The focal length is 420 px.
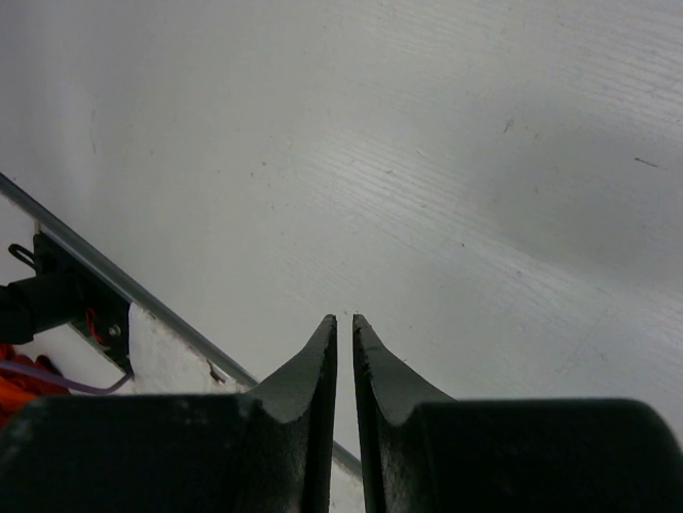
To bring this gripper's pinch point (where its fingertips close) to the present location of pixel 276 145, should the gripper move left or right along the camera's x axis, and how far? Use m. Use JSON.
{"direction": "left", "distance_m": 0.050}

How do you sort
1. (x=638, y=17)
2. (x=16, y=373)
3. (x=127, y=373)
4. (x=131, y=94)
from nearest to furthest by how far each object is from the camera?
(x=638, y=17) < (x=131, y=94) < (x=127, y=373) < (x=16, y=373)

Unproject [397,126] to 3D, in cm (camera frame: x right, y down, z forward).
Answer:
(2.7, -7.9, 24.3)

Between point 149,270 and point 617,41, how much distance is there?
41.5cm

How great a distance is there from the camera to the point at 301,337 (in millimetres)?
120

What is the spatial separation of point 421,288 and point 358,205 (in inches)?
2.60

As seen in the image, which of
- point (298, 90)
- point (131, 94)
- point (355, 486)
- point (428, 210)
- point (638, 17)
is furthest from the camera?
point (131, 94)

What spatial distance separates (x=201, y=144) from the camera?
335 millimetres

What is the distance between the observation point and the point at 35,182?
511mm

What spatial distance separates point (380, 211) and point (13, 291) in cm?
42.5

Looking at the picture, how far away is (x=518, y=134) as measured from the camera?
210mm

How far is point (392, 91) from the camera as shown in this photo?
23.9 cm

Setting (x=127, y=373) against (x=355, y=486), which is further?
(x=127, y=373)

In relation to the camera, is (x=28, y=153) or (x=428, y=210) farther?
(x=28, y=153)

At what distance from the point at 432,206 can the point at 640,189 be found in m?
0.10

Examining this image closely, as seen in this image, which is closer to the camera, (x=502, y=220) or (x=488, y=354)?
(x=502, y=220)

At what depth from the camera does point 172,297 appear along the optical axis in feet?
1.36

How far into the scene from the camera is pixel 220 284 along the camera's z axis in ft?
1.21

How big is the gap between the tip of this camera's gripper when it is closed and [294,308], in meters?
0.18

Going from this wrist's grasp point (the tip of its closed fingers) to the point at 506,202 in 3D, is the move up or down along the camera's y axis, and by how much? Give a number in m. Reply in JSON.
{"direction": "up", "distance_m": 0.050}

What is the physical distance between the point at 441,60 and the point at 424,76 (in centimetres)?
1.2

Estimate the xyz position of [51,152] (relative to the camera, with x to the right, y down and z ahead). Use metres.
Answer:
(-0.338, -0.126, 0.470)

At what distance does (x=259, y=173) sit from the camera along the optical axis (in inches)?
12.18

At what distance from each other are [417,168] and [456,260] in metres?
0.06

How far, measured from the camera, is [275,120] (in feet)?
0.95

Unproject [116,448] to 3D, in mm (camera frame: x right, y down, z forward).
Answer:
(-18, 14, 32)

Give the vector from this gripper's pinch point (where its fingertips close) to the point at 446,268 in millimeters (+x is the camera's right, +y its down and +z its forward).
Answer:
(59, -15, 100)
